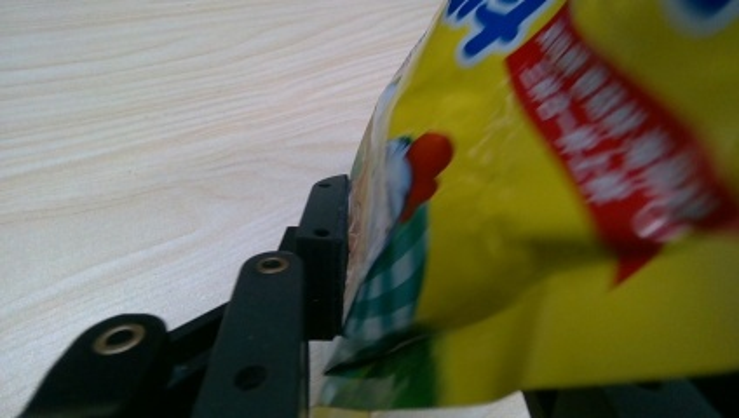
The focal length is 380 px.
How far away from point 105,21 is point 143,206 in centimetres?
15.3

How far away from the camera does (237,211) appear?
176 mm

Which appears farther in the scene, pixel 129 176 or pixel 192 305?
pixel 129 176

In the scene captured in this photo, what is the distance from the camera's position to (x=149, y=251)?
15.7cm

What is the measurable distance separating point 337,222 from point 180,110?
0.534 ft

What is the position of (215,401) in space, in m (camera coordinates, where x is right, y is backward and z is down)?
(-0.019, -0.046, 0.024)

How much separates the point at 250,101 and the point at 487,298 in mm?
198

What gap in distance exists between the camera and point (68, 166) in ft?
0.570

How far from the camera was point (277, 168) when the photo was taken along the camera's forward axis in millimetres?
195

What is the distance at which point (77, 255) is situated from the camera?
0.151 m

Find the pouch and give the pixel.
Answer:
(539,216)

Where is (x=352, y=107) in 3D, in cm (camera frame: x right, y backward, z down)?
(-1.0, -23.3, -6.3)

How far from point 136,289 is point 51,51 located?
16.7cm

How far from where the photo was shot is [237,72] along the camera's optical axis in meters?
0.233

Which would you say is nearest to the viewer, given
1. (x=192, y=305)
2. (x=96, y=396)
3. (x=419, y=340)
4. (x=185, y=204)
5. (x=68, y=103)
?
(x=96, y=396)

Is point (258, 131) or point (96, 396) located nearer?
point (96, 396)

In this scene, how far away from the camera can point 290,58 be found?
251 mm

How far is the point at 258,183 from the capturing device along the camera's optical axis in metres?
0.188
